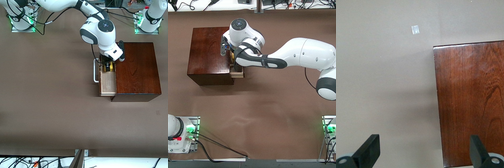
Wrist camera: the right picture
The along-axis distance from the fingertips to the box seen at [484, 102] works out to 0.24 meters.
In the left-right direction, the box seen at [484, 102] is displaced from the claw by 0.14 meters right.
